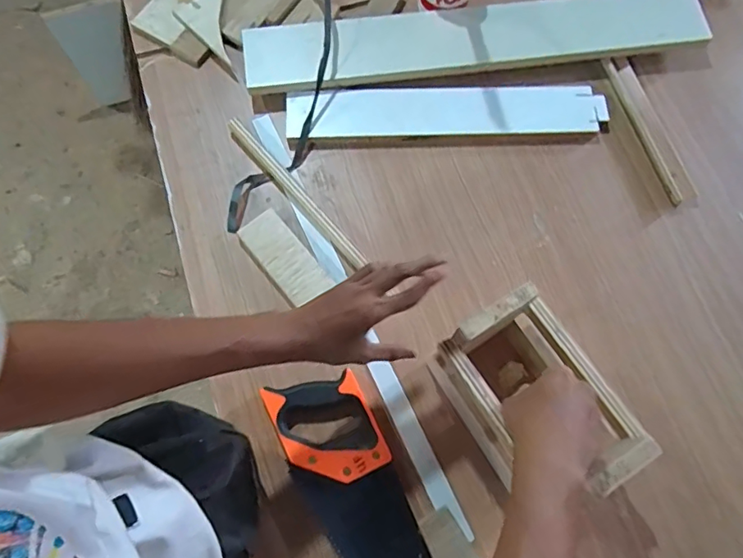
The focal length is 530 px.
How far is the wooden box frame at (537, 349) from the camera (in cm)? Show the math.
Edges: (467, 319), (606, 497)
Real size ≈ 24.5 cm
Size in pixels = √((606 − 467)² + (497 − 319)²) = 226 px
Distance = focal length × real size ÷ size in pixels = 530 × 24.5 ÷ 226 = 57.5 cm
